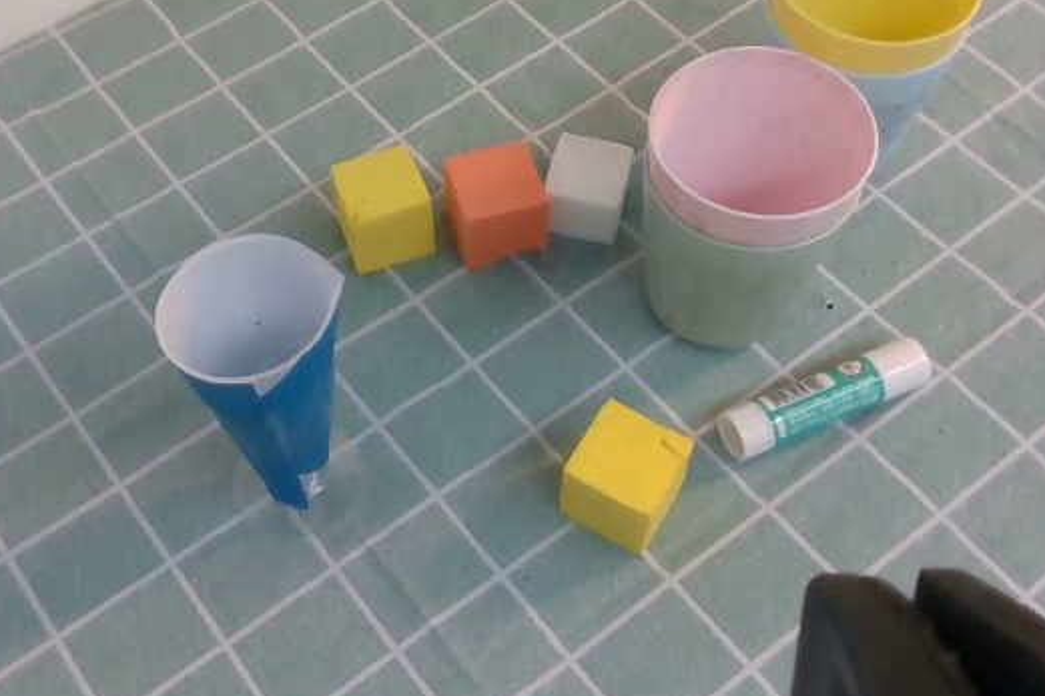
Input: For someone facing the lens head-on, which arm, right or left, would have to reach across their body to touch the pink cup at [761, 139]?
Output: right
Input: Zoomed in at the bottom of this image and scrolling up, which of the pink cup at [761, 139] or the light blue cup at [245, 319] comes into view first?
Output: the light blue cup
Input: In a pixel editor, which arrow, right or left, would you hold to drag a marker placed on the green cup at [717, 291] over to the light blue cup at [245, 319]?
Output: left
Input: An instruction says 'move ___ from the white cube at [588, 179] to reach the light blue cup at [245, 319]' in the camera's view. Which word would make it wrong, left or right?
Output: right
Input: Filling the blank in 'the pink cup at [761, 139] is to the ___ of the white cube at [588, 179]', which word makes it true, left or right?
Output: right
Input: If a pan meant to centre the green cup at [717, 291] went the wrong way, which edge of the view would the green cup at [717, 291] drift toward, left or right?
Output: right
